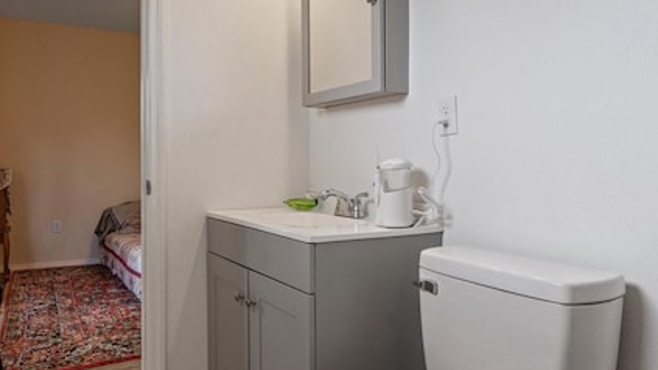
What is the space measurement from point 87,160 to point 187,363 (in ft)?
10.9

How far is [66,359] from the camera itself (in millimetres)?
2433

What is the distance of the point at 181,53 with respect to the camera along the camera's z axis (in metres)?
1.84

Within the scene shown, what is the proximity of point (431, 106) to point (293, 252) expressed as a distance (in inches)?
24.4

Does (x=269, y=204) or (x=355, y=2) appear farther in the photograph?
(x=269, y=204)

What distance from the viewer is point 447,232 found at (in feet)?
5.02

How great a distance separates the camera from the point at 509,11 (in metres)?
1.33

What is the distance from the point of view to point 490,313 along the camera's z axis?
113 centimetres

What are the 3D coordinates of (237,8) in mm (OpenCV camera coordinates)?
(-372, -713, 1951)

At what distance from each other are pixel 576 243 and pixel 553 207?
0.10m

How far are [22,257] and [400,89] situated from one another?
4.17 metres

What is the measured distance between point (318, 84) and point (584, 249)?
1.12 metres

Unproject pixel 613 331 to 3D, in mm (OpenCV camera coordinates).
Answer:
(554, 285, 1064)

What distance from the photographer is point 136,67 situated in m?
4.81

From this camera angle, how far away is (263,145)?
80.7 inches

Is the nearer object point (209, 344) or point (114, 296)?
point (209, 344)

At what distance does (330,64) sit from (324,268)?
2.82 feet

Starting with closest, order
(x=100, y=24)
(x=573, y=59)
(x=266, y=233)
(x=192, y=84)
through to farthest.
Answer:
(x=573, y=59) < (x=266, y=233) < (x=192, y=84) < (x=100, y=24)

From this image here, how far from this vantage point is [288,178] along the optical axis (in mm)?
2119

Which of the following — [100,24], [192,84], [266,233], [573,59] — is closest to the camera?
[573,59]

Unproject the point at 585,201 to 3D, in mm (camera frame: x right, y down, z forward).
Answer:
(570, 33, 1187)

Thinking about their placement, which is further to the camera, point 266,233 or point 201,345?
point 201,345

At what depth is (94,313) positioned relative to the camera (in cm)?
316
